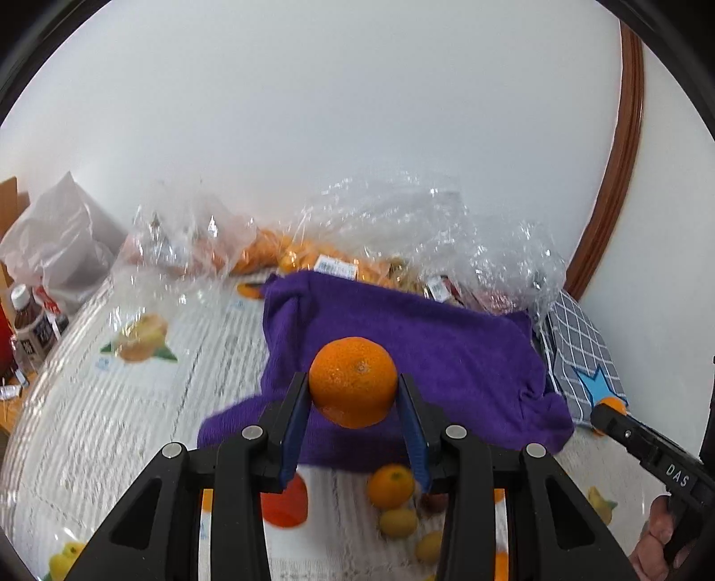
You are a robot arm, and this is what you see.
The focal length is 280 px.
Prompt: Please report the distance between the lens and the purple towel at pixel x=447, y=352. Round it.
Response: Close to 13 inches.

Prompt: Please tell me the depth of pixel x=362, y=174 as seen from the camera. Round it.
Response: 16 inches or so.

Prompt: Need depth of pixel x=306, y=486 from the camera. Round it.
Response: The camera is 6 inches from pixel x=306, y=486.

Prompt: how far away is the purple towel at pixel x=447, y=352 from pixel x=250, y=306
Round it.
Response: approx 10 inches

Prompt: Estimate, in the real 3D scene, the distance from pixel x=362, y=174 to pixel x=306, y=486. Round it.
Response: 17 inches

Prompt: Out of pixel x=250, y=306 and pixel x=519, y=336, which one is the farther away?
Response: Pixel x=519, y=336 is further away.

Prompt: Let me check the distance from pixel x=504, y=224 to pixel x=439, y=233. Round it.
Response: Around 4 inches.

